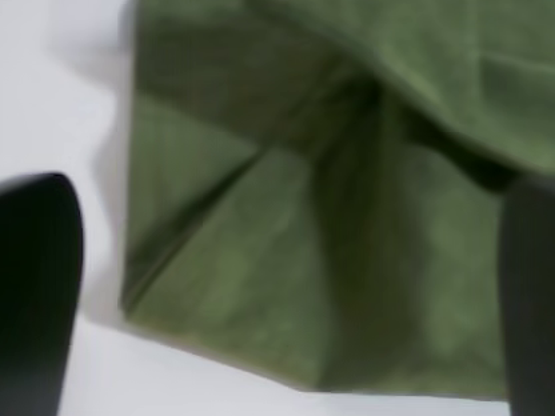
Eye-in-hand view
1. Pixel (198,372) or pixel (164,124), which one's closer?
Pixel (164,124) and pixel (198,372) differ in depth, and the closer of them is pixel (198,372).
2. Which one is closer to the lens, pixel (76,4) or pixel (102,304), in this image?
Of pixel (76,4) and pixel (102,304), the shallower in depth is pixel (102,304).
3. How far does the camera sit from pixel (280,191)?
Along the camera's viewing axis, pixel (280,191) is 22.6 cm out.
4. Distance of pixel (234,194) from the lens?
In this image, the depth of pixel (234,194) is roughly 22.7 cm.
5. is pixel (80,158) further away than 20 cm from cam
Yes
